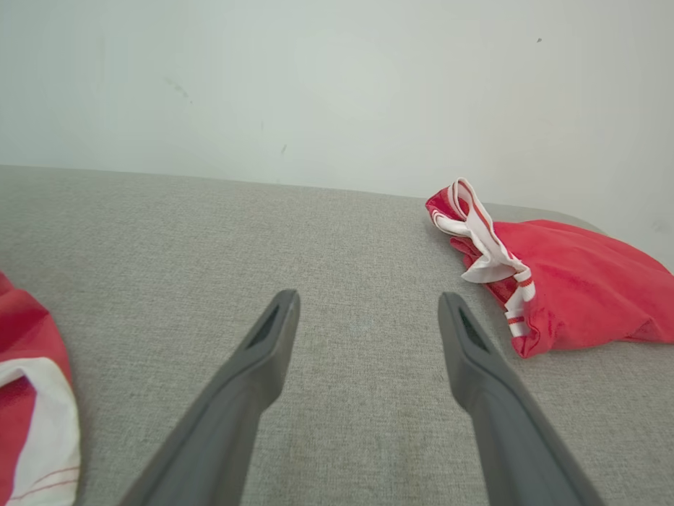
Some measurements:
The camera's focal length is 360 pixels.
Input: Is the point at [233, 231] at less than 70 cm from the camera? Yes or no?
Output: yes
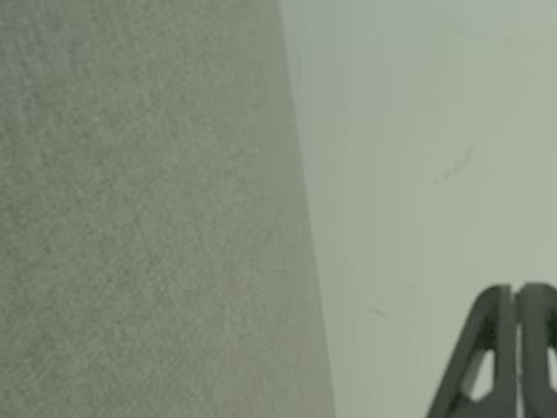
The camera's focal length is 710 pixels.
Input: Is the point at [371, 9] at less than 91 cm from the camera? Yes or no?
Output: yes
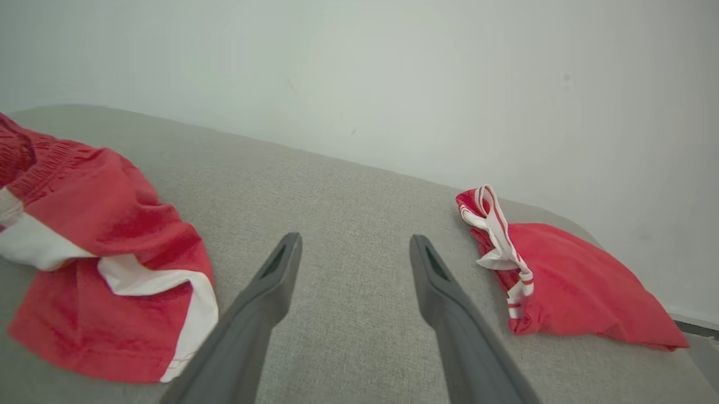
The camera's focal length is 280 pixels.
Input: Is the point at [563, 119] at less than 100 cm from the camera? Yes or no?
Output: yes
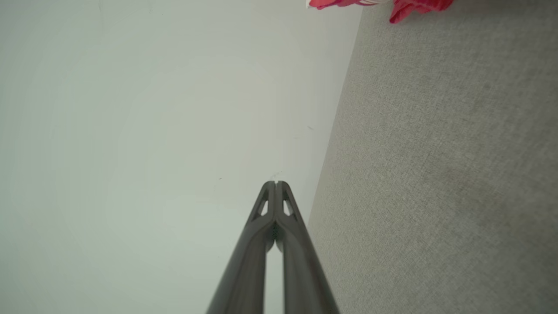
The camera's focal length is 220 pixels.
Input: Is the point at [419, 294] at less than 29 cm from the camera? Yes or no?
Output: yes
